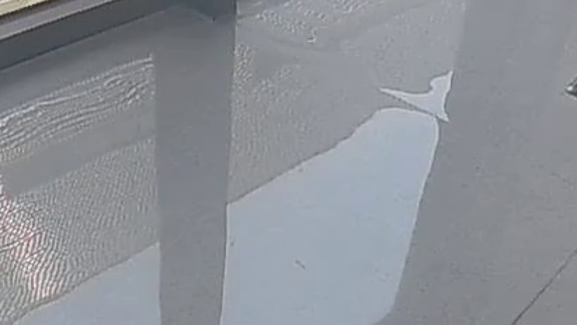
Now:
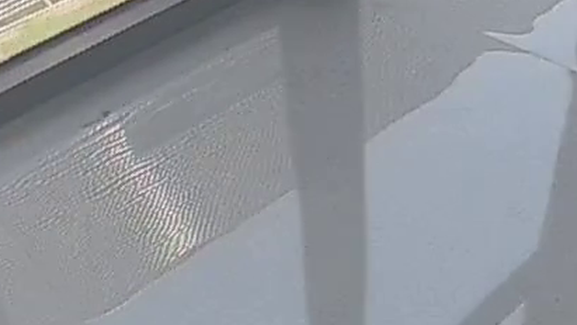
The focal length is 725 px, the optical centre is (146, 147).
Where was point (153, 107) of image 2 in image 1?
[21, 118]
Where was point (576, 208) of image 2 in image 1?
[426, 239]
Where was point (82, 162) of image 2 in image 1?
out of view
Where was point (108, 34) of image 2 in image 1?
out of view
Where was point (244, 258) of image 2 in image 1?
[98, 264]
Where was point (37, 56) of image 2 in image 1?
out of view
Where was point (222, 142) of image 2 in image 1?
[87, 156]
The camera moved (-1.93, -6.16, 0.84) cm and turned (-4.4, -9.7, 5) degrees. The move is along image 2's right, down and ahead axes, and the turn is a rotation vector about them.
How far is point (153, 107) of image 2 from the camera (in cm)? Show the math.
Match in image 1: (21, 118)
Lens distortion: small
Without the rotation = (21, 118) rotated by (4.4, 9.7, -5) degrees = (140, 68)
Shift in y = 68 - 107 = -39 px
Pixels from centre = 68 - 147 = -79 px
Depth = (focal length × move down - pixels from centre × move ahead) / shift = (725 × (-6.16) - (-79) × 0.84) / (-39) = (-4466 - (-66.36)) / (-39) = -4399.64 / (-39) = 112.8 cm
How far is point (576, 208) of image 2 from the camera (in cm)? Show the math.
Match in image 1: (426, 239)
Lens distortion: too large to triangulate
Depth ≈ 79.7 cm
